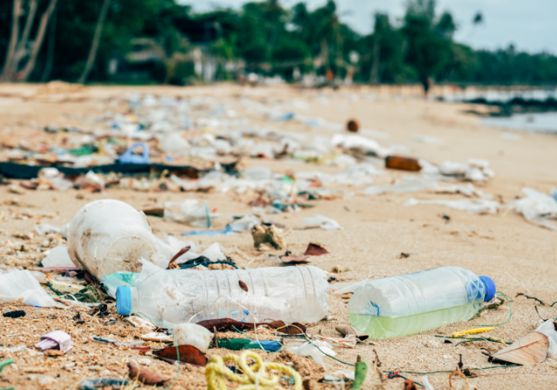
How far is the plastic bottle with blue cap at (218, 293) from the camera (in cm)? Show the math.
Opposite edges: (131, 297), (328, 297)
Actual size ≈ 21.5 cm
Size in pixels = 328 − 131 = 197 px
Focal length ≈ 1090 px
Distance from the camera = focal length × actual size / size in pixels = 1090 × 21.5 / 197 = 119.0 cm
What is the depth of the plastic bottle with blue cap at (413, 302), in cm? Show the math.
Opposite edges: (348, 315), (495, 287)
Actual size ≈ 16.5 cm
Size in pixels = √((495 − 348)² + (315 − 287)²) = 150 px
Distance from the camera = focal length × actual size / size in pixels = 1090 × 16.5 / 150 = 119.9 cm
